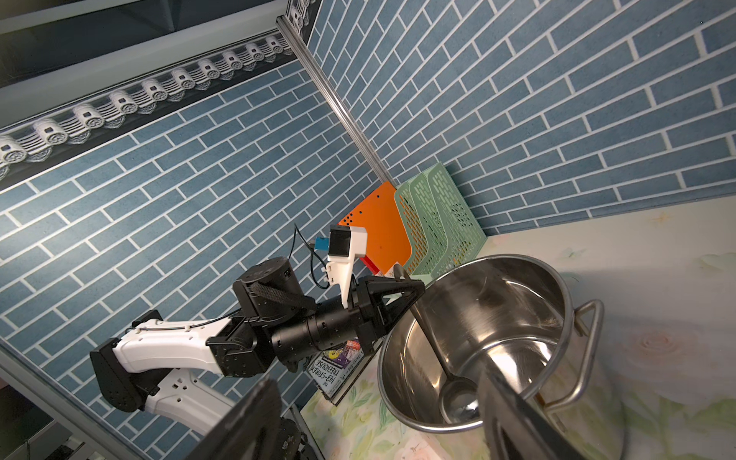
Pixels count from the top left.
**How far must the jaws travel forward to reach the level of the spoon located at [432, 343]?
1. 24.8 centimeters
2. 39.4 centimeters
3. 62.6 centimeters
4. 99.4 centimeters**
1

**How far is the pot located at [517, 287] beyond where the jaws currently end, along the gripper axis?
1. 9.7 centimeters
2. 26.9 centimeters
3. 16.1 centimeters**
2

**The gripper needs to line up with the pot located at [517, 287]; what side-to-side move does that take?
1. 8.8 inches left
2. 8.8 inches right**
2

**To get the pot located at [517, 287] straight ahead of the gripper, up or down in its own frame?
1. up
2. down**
2

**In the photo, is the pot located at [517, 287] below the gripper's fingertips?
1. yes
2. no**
2

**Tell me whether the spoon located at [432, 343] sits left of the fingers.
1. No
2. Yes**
1

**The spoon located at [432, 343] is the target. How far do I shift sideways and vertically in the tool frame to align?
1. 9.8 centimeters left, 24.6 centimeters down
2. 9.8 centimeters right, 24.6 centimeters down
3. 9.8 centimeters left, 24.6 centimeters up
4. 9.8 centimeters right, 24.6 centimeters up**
2

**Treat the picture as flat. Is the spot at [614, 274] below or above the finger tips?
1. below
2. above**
2

